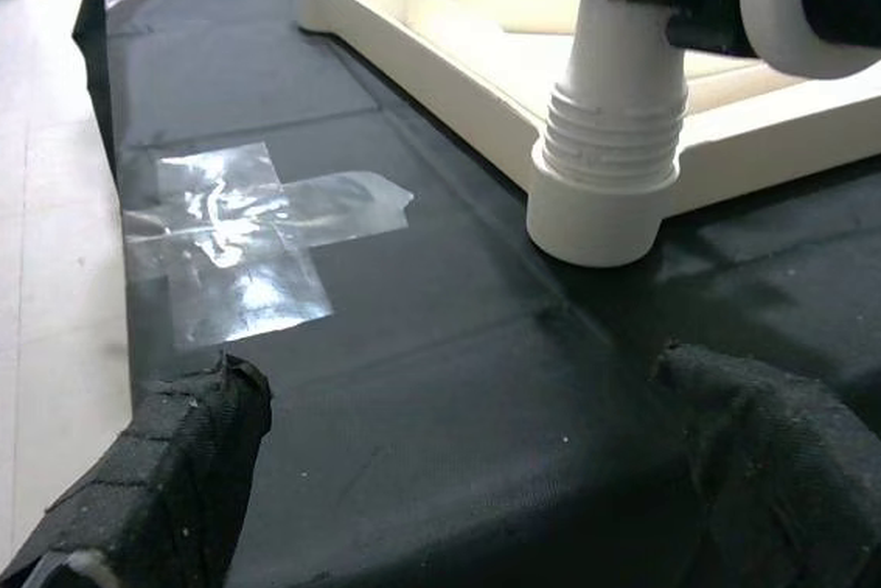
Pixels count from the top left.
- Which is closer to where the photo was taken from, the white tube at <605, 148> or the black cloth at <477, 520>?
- The closer one is the black cloth.
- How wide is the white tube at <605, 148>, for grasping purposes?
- Roughly 45 mm.
